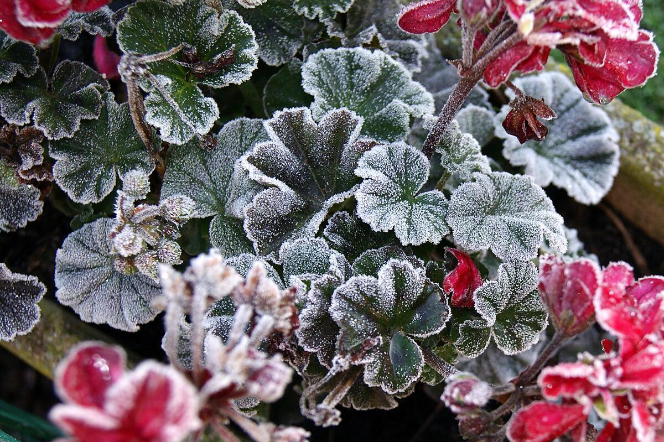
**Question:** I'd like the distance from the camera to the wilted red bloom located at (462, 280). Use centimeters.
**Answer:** about 36.0 cm

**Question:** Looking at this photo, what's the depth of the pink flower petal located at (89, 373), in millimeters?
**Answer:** about 267 mm

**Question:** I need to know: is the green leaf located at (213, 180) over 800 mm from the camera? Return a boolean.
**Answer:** false

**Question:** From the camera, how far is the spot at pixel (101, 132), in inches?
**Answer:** about 15.6 in

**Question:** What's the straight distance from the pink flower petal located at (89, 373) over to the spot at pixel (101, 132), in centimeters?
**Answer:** about 15.7 cm

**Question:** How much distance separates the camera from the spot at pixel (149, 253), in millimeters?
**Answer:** about 361 mm

